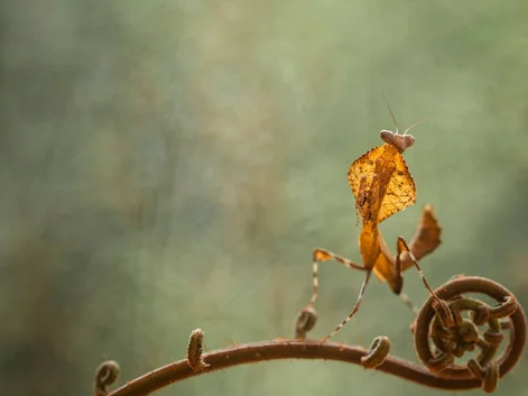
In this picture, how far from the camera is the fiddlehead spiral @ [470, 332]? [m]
0.181
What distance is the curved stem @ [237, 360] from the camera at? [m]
0.182
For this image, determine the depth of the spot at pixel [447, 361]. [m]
0.181
